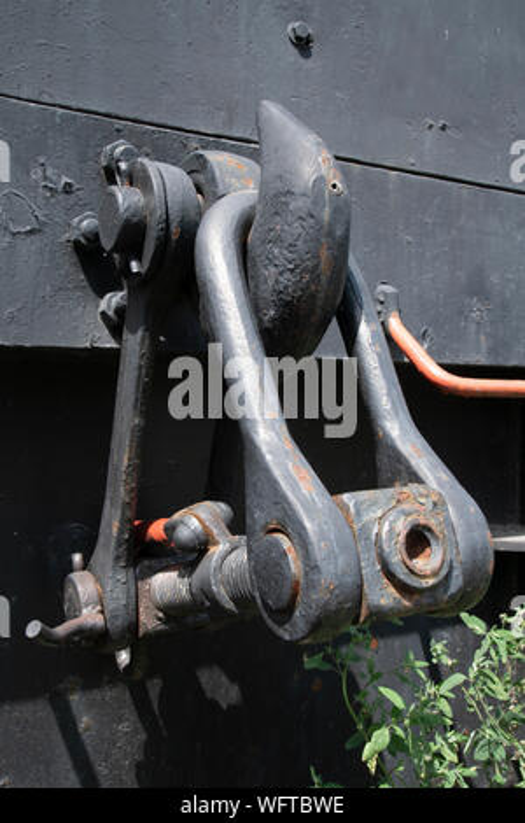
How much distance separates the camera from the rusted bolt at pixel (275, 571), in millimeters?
Around 869 millimeters.
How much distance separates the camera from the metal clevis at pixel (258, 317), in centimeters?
Around 97.6 centimeters.
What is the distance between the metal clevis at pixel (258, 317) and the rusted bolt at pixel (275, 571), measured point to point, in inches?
Around 8.0 inches.
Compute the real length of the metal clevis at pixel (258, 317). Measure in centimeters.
Around 34.5 centimeters.
